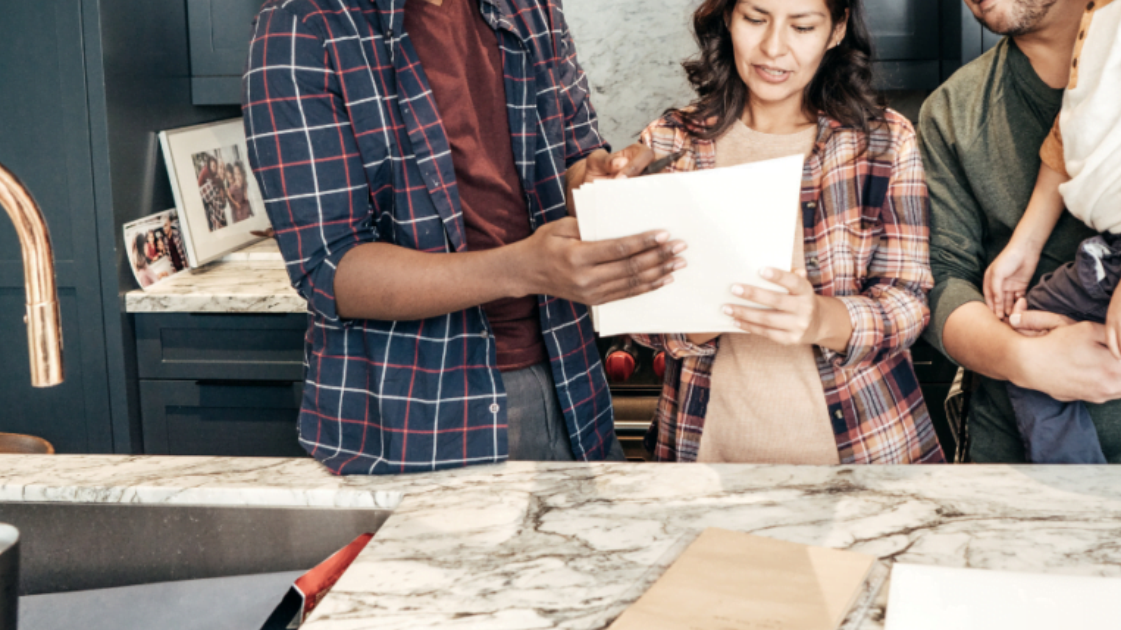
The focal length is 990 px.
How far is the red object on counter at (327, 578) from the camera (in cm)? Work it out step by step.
Opposite edges: (371, 533), (303, 614)
Physical size ≈ 9.9 cm
Size in pixels = sqrt((371 - 303)^2 + (614 - 533)^2) = 106 px
Distance = focal length * physical size / size in pixels = 990 * 9.9 / 106 = 92.5 cm
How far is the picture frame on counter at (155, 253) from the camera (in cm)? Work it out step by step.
Opposite edges: (146, 216), (164, 277)
Physical size ≈ 15.5 cm
Size in pixels = sqrt((164 - 146)^2 + (277 - 216)^2) = 64 px
Distance = focal length * physical size / size in pixels = 990 * 15.5 / 64 = 239.8 cm
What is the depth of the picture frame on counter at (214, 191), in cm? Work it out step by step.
Opposite edges: (197, 124), (227, 253)
Physical size ≈ 35.0 cm
Size in pixels = sqrt((227 - 197)^2 + (253 - 124)^2) = 132 px
Distance = focal length * physical size / size in pixels = 990 * 35.0 / 132 = 262.5 cm
